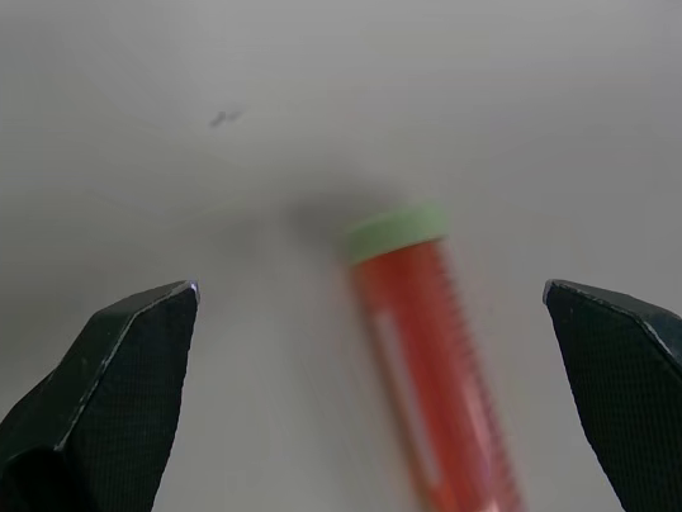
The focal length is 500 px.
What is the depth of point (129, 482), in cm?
6.8
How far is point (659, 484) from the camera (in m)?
0.07
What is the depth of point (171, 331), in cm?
8.6
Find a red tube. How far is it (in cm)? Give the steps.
Position in the image: (429, 374)
Edge pixels: (391, 399), (482, 373)
Apparent size = sqrt((482 - 391)**2 + (399 - 373)**2) = 95 px
Physical size ~ 3.2 cm
Distance = focal length * physical size / apparent size = 500 * 3.2 / 95 = 16.8 cm
